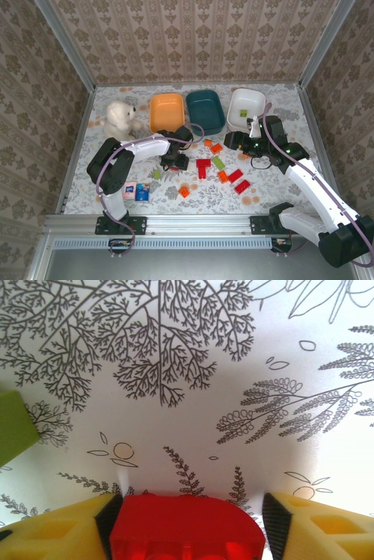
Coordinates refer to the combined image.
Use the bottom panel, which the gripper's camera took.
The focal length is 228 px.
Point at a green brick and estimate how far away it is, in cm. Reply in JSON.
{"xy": [14, 426], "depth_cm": 7.2}
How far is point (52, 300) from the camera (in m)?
0.066
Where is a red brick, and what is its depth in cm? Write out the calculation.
Location: (187, 528)
Edge pixels: (114, 526), (258, 526)
Size in the image = 258 - 114 = 144 px
Actual size ≈ 4.7 cm
Distance = focal length × actual size / size in the image = 228 × 4.7 / 144 = 7.4 cm
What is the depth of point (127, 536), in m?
0.069
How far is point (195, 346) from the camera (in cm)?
7.1
